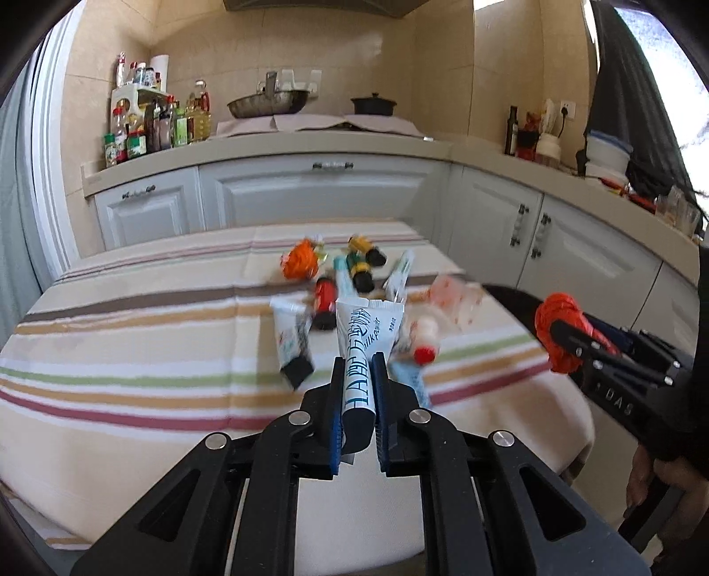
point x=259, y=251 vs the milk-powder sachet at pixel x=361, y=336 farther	point x=259, y=251
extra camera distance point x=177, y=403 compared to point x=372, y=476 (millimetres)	25
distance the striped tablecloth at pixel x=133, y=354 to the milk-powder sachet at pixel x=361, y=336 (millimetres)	234
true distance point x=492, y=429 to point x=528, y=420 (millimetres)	37
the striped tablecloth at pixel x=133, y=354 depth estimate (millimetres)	193
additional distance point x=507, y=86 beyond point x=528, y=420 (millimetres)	572
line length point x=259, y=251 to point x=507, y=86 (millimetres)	1170
